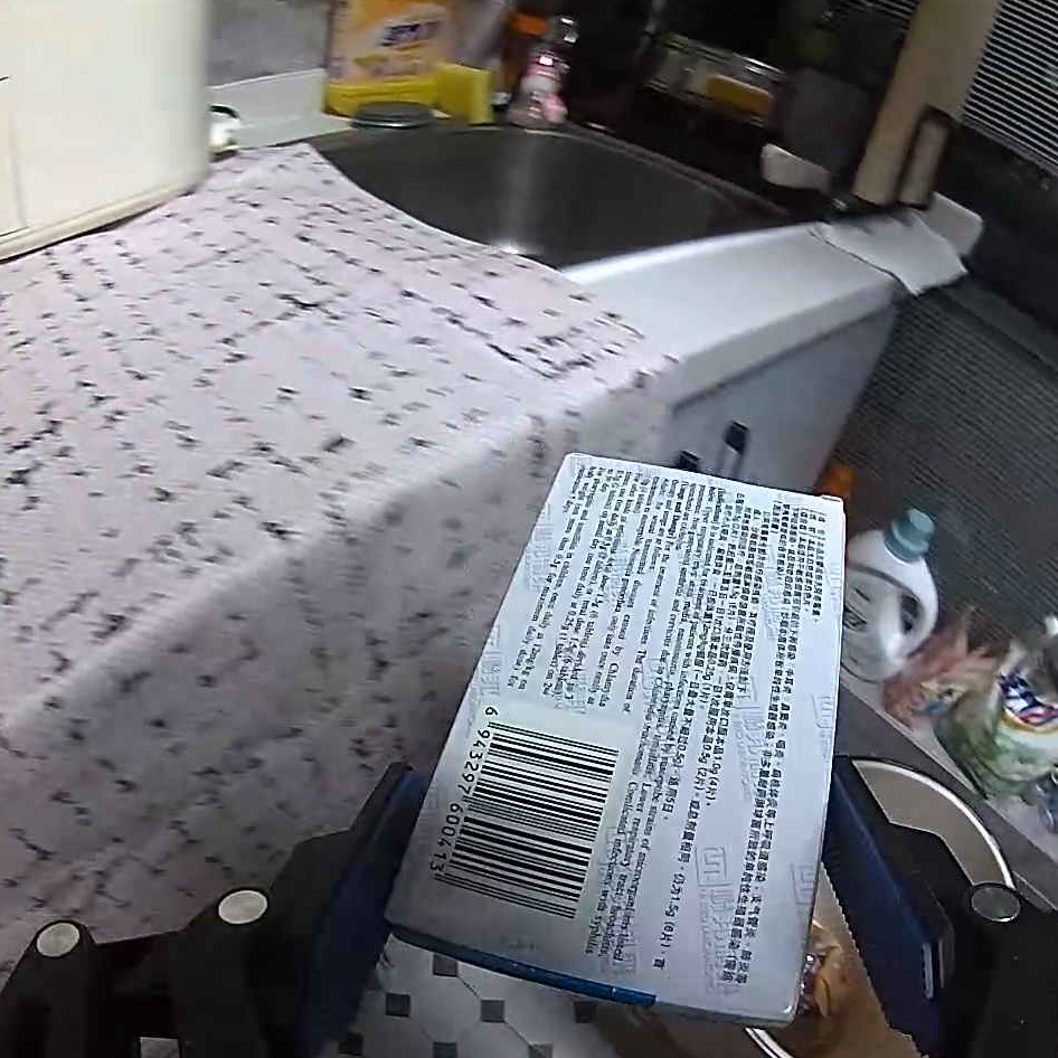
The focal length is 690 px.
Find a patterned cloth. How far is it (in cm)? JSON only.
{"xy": [115, 547], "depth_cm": 17.7}
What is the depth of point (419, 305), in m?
0.289
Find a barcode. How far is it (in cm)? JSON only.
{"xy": [532, 814], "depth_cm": 9.9}
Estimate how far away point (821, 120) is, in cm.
47.4
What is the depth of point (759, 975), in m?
0.085
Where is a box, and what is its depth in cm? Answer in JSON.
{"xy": [625, 809], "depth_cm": 10.1}
